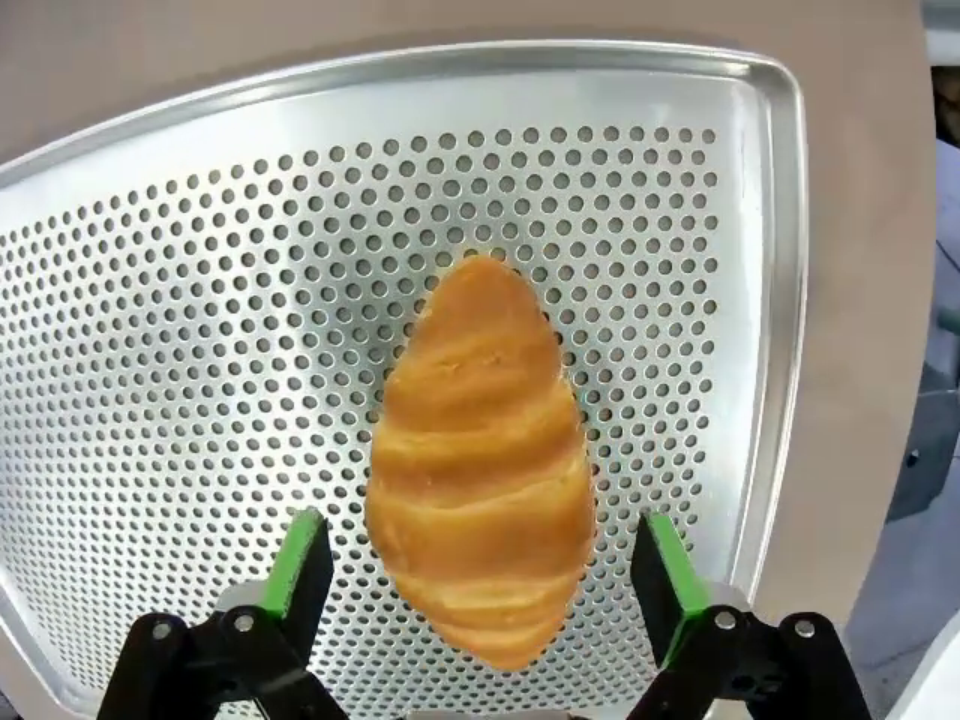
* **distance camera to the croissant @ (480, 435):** 5 inches
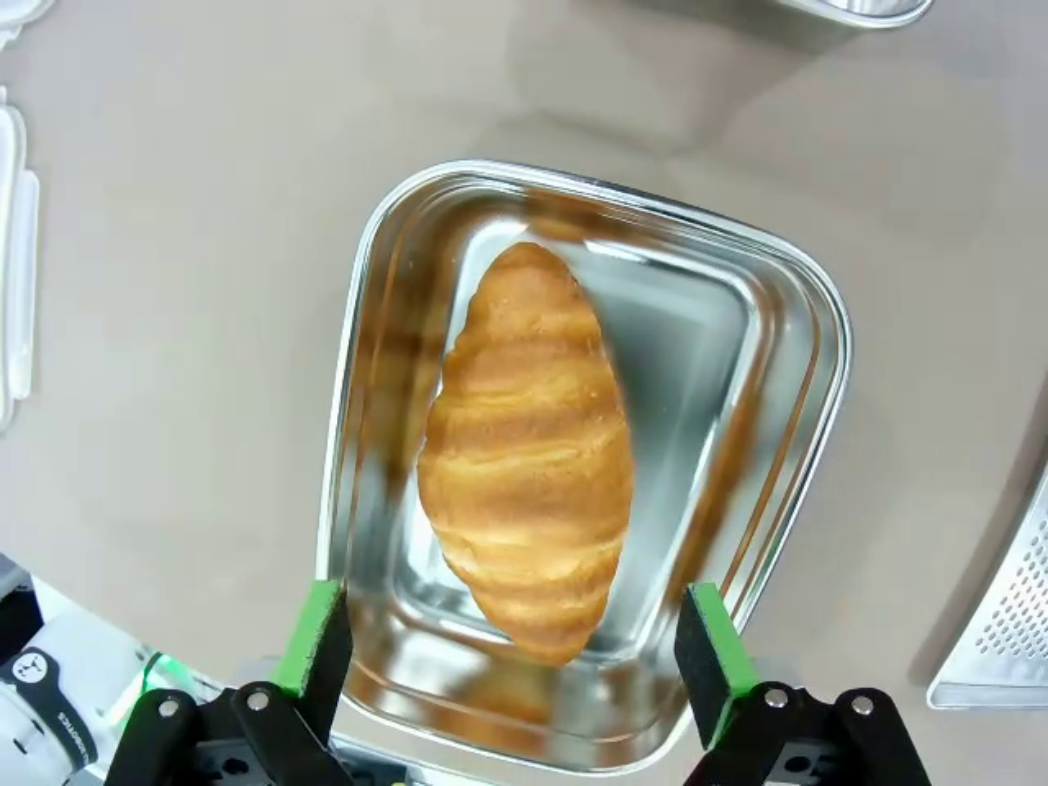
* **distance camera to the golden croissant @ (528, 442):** 7 inches
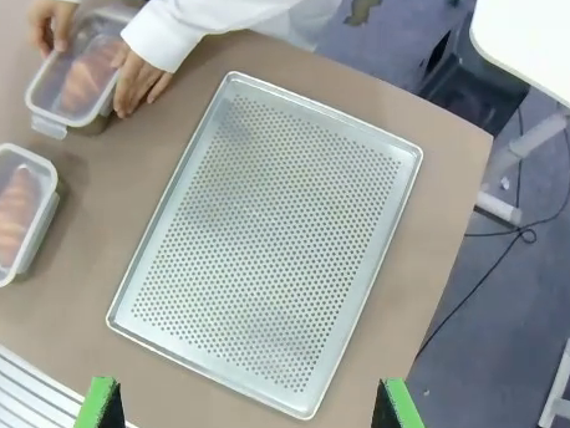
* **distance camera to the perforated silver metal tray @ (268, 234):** 24 inches
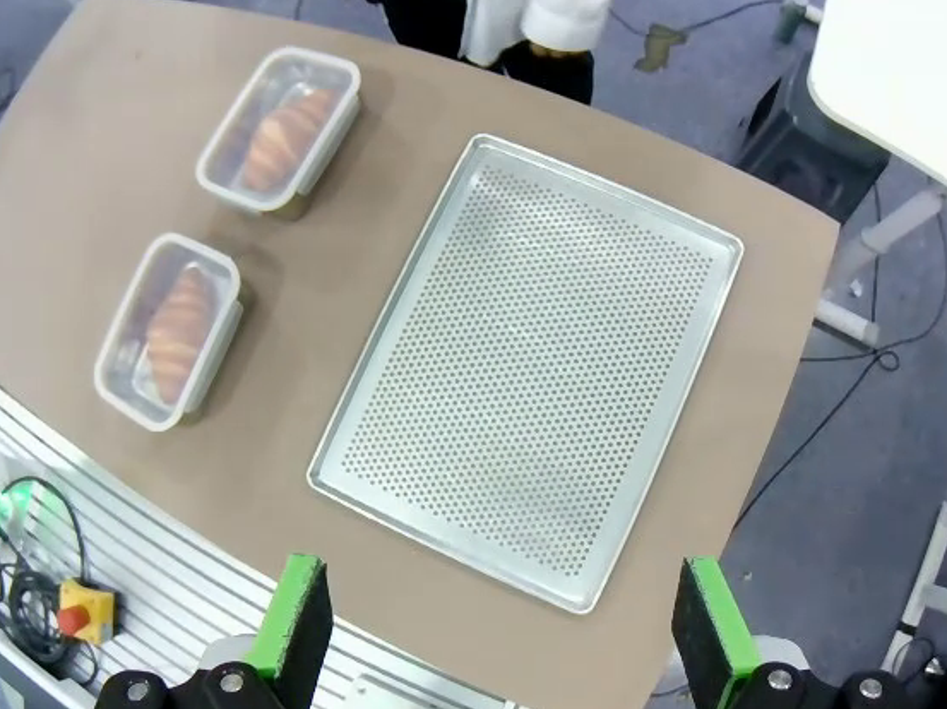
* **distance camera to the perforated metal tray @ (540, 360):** 24 inches
